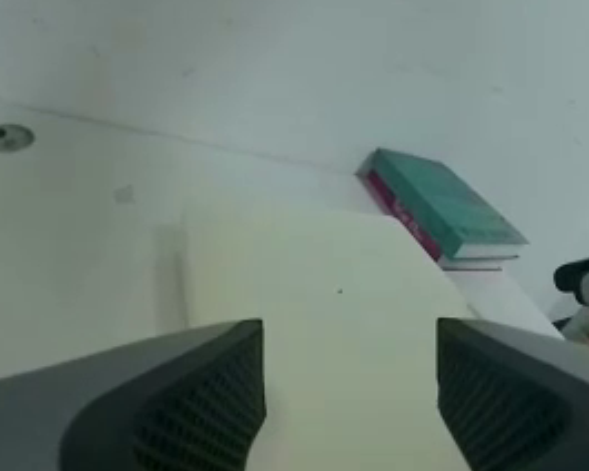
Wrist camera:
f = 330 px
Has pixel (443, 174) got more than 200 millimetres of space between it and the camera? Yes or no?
yes
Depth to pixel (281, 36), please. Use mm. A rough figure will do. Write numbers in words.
four hundred twenty millimetres
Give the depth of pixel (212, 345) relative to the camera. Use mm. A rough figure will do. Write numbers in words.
eighty-seven millimetres
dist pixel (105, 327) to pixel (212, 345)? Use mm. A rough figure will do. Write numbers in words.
two hundred fifteen millimetres
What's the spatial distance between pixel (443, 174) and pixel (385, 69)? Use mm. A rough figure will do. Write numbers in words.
two hundred twenty-four millimetres
